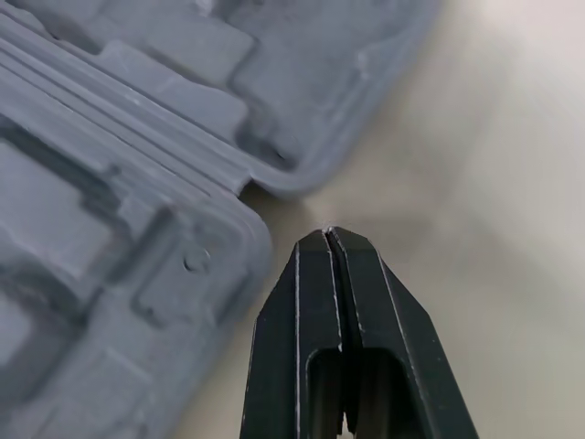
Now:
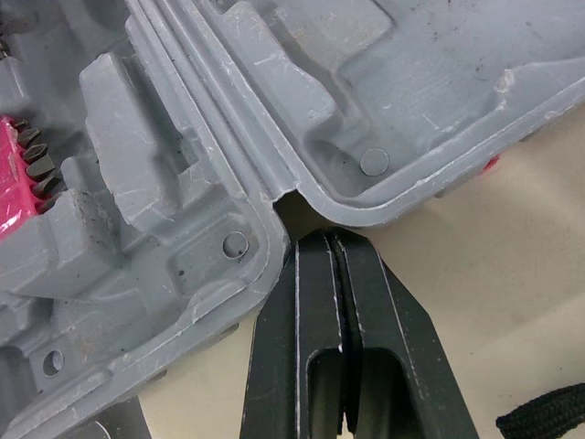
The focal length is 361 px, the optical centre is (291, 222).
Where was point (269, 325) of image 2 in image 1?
on the gripper
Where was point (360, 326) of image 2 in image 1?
on the gripper
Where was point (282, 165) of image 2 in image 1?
moved
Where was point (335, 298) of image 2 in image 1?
on the gripper
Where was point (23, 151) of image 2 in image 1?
out of view
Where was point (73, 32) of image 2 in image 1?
out of view
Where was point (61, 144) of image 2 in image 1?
out of view
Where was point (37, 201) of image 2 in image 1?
out of view
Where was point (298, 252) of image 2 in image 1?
on the gripper
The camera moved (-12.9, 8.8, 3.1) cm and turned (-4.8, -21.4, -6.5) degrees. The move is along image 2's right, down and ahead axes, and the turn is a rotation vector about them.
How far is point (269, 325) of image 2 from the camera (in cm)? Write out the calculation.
In image 1: it moves with the camera, so can't triangulate
Depth by eye ≈ 6.3 cm
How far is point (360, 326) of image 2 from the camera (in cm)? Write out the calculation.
In image 1: it moves with the camera, so can't triangulate
Depth by eye ≈ 6.0 cm
